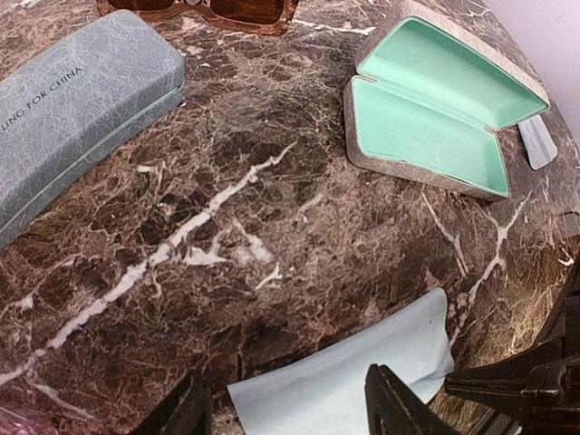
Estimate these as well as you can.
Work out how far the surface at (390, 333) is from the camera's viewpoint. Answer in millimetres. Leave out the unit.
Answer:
154
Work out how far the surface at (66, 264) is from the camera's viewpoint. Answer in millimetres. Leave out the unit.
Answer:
126
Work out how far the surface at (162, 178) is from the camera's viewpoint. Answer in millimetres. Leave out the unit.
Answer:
153
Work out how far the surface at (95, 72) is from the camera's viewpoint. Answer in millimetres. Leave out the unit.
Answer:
121
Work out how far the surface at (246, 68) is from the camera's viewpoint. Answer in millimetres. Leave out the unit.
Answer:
188
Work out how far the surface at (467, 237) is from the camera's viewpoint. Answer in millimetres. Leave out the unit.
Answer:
208
